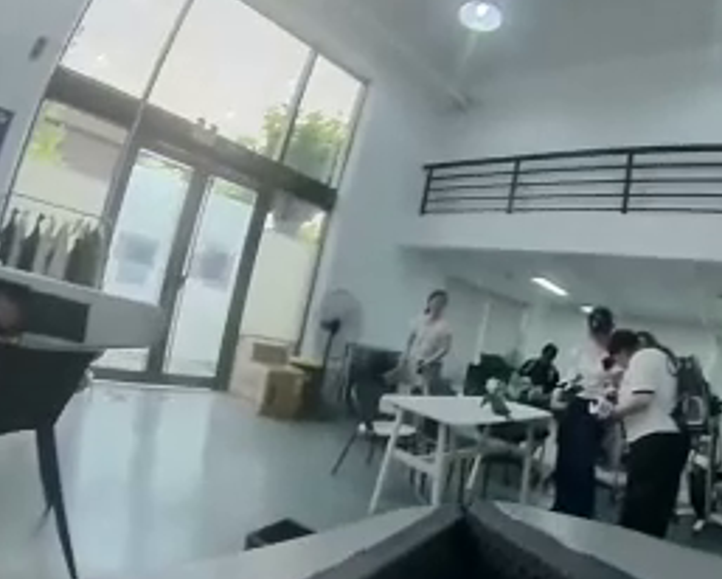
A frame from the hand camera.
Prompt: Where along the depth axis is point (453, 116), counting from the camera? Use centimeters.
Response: Approximately 622.2 centimeters.

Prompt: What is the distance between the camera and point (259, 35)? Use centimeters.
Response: About 486.7 centimeters from the camera.

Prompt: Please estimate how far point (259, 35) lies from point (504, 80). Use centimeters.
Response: Straight line: 337.7 centimeters.

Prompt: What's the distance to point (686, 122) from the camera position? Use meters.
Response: Somewhere near 3.562 meters.

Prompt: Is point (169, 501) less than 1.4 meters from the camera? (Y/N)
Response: N

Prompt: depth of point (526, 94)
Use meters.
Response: The depth is 5.246 meters.

